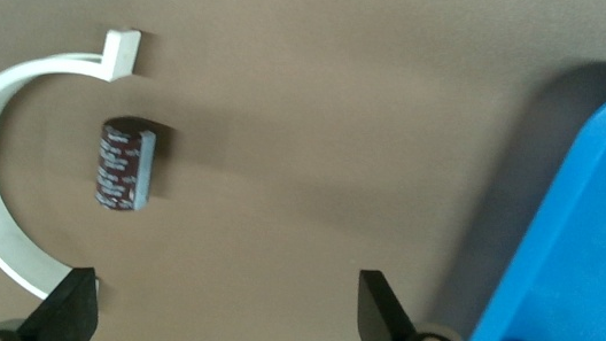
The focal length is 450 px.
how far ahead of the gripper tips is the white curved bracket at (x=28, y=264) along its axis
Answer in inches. 4.7
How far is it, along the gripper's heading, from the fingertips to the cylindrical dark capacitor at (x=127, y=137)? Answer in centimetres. 7.2
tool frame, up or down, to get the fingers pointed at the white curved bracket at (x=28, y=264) down
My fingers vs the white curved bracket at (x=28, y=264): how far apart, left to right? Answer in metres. left by 0.137
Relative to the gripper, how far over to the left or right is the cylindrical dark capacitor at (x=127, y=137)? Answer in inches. left by 2.2
